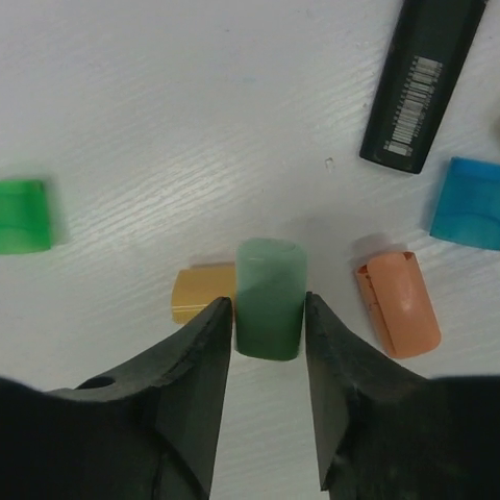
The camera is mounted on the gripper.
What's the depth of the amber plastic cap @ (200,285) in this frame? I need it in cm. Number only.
16.3
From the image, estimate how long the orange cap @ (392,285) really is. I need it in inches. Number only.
1.6
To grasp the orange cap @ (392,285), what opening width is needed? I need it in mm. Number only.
23
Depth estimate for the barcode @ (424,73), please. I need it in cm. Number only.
14.0
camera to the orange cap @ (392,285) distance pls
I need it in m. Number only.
0.153
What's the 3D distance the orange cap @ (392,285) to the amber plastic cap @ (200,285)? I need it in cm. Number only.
7.4
